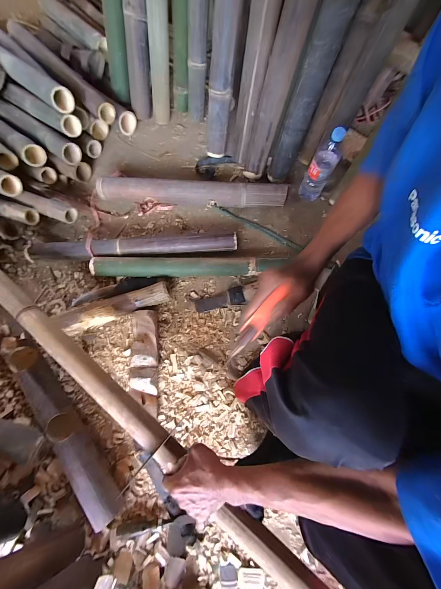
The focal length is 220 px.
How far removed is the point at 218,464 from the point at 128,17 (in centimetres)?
118.0

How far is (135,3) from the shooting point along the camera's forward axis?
0.644 metres

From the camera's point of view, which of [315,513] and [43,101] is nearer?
[315,513]

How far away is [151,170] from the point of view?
0.834m

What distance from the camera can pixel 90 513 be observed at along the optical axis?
487mm

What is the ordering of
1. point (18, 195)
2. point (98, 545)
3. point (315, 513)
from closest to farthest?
point (315, 513), point (98, 545), point (18, 195)

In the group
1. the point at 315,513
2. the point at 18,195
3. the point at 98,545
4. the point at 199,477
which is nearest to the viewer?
the point at 315,513

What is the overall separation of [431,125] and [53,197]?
93.3 centimetres

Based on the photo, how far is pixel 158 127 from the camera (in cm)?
87.1

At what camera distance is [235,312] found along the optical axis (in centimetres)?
67.6

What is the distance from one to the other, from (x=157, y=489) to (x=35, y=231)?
2.897 ft

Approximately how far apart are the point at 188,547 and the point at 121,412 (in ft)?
1.223

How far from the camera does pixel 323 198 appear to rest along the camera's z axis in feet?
2.570

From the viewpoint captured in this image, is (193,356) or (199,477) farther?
(193,356)

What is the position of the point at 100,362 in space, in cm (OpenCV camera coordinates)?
(-34.7, 19.7, 64.8)

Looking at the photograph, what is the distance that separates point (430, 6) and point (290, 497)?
48.75 inches

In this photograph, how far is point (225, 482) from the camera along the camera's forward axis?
36.3 cm

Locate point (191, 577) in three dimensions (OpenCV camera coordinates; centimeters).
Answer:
(-6.5, 64.3, 50.7)

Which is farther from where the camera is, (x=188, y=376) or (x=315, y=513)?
(x=188, y=376)

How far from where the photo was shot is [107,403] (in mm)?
454

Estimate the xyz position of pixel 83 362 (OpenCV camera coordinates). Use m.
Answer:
(-0.297, 0.147, 0.485)

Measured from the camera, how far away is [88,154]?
826 millimetres

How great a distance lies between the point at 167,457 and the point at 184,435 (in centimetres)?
16.4
